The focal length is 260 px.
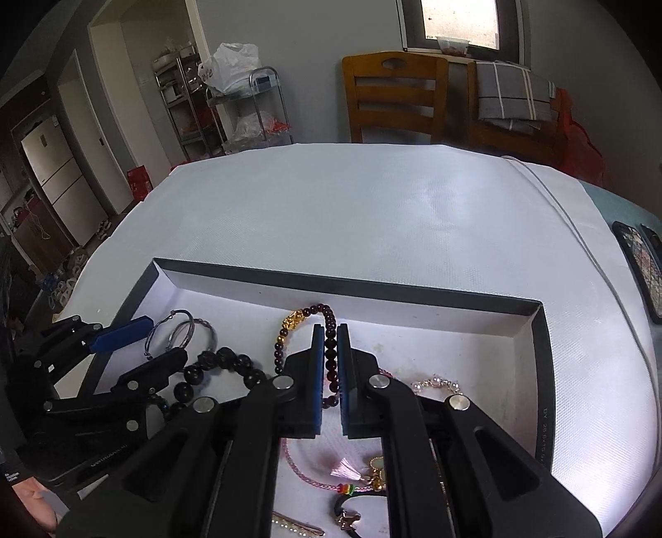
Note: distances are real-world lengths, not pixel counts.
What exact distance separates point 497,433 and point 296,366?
2.89 inches

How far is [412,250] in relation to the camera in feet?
0.670

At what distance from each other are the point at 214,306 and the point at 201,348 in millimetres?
38

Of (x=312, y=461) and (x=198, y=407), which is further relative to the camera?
(x=312, y=461)

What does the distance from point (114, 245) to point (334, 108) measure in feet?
3.319

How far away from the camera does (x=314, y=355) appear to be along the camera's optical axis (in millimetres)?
96

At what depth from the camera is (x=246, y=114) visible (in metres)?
0.979

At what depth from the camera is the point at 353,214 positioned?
246 millimetres

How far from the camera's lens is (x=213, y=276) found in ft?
0.583

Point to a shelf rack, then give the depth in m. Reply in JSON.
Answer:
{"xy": [232, 112], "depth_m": 1.031}

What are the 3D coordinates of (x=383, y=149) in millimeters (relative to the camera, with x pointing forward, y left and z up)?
(338, -81, 179)

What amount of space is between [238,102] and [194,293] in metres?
1.171

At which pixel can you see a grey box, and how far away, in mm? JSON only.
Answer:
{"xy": [339, 286], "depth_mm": 146}

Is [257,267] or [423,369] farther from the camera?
[257,267]

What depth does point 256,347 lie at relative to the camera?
164mm

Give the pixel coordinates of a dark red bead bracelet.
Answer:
[327,317]

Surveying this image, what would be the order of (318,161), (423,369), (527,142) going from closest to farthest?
(423,369), (318,161), (527,142)

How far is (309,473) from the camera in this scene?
0.350 ft

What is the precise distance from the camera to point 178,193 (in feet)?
1.205

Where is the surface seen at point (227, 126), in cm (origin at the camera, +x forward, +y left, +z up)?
(110.1, 52.5, 75.9)
